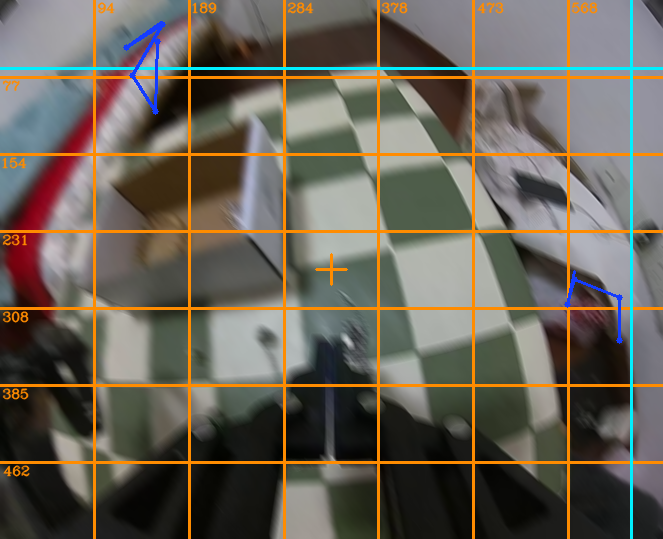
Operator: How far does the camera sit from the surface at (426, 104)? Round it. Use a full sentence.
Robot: The surface at (426, 104) is at a depth of 28 centimeters.
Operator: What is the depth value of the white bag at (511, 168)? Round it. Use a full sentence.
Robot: Measured from the camera, the white bag at (511, 168) is 51 centimeters away.
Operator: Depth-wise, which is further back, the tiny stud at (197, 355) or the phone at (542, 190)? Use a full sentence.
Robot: Of the two, the tiny stud at (197, 355) and the phone at (542, 190), the farther is the phone.
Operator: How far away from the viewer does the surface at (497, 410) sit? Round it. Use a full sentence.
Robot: In this image, the depth of the surface at (497, 410) is roughly 15 centimeters.
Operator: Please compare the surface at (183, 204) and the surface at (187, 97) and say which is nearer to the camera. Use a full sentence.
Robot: From the camera's viewpoint, the closer of the surface at (183, 204) and the surface at (187, 97) is the surface at (183, 204).
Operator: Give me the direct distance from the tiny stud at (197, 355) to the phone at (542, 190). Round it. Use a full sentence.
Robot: The actual distance between the tiny stud at (197, 355) and the phone at (542, 190) is close to 69 centimeters.
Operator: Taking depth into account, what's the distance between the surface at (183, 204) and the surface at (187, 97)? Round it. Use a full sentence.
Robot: The distance separating the surface at (183, 204) and the surface at (187, 97) is roughly 172 centimeters.
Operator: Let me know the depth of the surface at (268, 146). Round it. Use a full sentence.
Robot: The surface at (268, 146) lies at roughly 22 centimeters from the camera.
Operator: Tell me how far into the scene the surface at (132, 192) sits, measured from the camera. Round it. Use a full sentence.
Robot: The surface at (132, 192) lies at roughly 24 centimeters from the camera.
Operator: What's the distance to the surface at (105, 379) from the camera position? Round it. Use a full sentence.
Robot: The estimated depth of the surface at (105, 379) from the camera is 20 centimeters.
